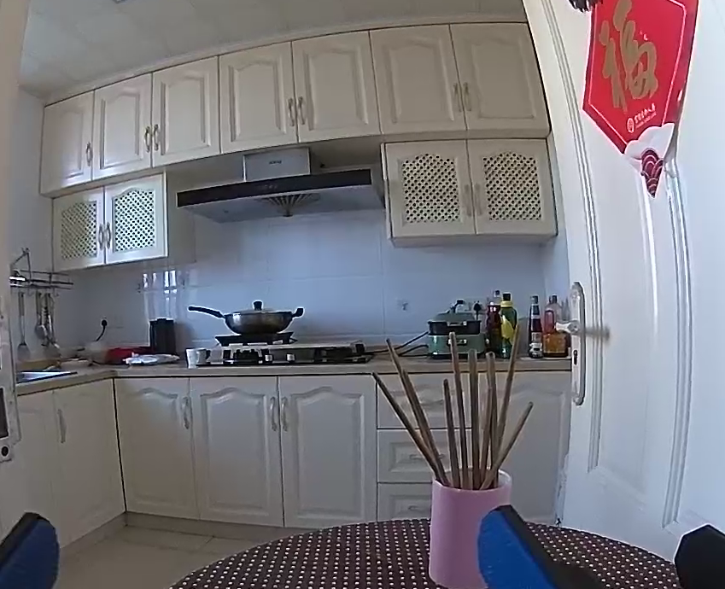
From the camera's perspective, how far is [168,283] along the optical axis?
2.729 m

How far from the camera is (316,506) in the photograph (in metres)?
2.062

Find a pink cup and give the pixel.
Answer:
(468,532)

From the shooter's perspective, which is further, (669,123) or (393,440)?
(393,440)

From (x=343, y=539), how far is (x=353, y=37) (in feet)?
7.378

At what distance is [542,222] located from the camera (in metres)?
2.246

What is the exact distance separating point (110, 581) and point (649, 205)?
198.2cm

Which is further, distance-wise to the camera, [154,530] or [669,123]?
[154,530]

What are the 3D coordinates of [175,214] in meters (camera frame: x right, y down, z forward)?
(-0.926, -0.421, 2.537)

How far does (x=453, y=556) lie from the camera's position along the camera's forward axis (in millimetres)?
458

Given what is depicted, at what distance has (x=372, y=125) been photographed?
2.244 metres

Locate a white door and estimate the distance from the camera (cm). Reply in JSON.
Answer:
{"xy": [692, 351], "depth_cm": 64.0}

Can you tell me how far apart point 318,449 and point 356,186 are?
3.601 ft

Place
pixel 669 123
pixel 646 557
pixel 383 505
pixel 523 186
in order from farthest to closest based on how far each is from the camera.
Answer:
pixel 523 186
pixel 383 505
pixel 669 123
pixel 646 557

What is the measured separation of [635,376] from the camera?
80.5 cm

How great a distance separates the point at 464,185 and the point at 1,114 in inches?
82.57

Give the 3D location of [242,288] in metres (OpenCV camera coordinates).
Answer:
(-0.608, -0.033, 2.662)

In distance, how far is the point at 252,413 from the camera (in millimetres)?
2106

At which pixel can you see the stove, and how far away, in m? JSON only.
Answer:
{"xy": [303, 354], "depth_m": 2.247}

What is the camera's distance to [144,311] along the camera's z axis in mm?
2741
